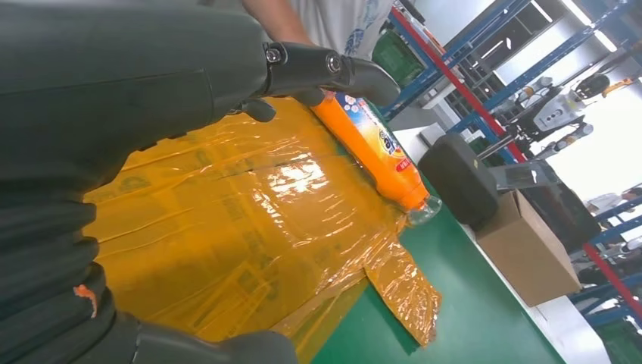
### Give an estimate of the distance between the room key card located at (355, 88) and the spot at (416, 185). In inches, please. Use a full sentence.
I can't see the room key card here.

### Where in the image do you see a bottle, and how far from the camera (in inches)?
(370, 149), 21.0 in

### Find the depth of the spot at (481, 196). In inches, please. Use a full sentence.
The camera is separated from the spot at (481, 196) by 30.8 in.

